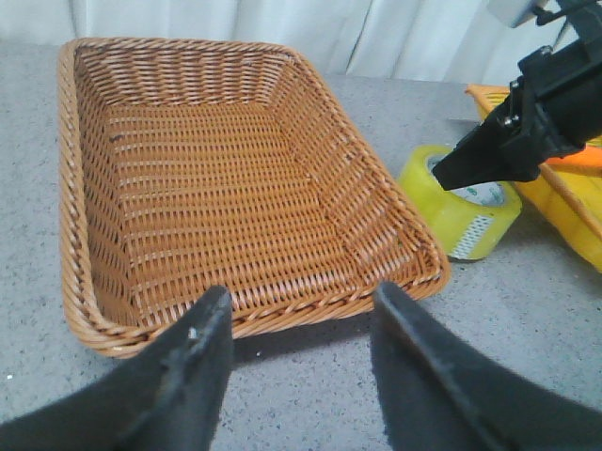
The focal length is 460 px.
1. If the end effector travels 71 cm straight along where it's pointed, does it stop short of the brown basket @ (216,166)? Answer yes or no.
no
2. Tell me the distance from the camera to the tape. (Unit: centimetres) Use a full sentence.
Looking through the camera, the tape is about 37.4 cm away.
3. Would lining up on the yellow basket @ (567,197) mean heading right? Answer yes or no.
yes
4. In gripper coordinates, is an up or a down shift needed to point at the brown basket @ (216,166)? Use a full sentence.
In the gripper's frame, the vertical direction toward the brown basket @ (216,166) is down.
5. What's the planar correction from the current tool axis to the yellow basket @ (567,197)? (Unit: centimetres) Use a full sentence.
The alignment correction needed for the yellow basket @ (567,197) in the gripper's frame is 25.4 cm right and 7.4 cm down.
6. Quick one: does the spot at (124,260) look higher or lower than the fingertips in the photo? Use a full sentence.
In the photo, the spot at (124,260) appears higher than the fingertips.
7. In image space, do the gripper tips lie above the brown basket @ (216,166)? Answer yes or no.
No.
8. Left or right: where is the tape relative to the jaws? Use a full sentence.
To bring the tool in line with the tape, nudge it right.
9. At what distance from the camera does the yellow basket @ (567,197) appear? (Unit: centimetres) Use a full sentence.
The yellow basket @ (567,197) lies at roughly 43.9 cm from the camera.
